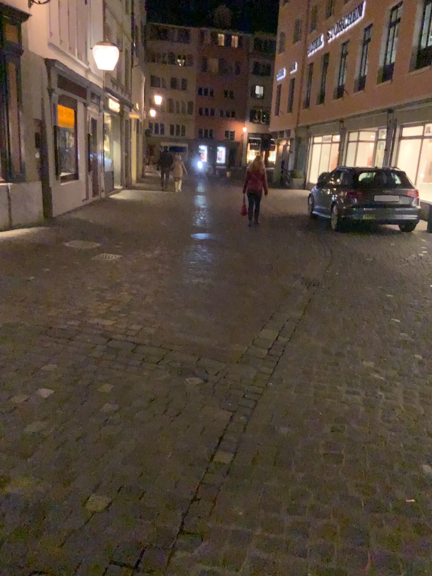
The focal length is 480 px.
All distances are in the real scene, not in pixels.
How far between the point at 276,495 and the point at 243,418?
2.15ft

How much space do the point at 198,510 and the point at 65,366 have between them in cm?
152

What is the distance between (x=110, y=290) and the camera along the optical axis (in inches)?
193

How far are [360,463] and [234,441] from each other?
623 mm

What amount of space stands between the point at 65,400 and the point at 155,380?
59 cm

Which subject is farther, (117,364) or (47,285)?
(47,285)

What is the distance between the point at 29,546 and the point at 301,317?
3188mm

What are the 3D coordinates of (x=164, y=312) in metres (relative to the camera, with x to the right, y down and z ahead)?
(-0.46, 0.28, 4.34)

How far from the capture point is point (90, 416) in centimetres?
257

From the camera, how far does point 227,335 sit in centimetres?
393

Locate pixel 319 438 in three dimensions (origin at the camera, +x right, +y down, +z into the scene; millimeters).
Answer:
(542, 816, 2486)

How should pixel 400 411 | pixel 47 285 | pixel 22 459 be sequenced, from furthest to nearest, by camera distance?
pixel 47 285 → pixel 400 411 → pixel 22 459

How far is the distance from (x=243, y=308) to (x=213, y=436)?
87.6 inches

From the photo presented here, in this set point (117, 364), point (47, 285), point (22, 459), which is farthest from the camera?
point (47, 285)

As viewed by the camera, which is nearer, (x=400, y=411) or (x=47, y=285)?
(x=400, y=411)

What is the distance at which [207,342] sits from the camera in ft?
12.3

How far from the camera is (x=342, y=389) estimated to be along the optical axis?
3.05 meters

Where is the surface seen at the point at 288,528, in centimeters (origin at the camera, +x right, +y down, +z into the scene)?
(29, 97, 187)

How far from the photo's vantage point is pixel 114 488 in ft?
6.74

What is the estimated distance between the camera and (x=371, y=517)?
193cm

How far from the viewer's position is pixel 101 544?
1755mm

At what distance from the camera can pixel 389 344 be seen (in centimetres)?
388
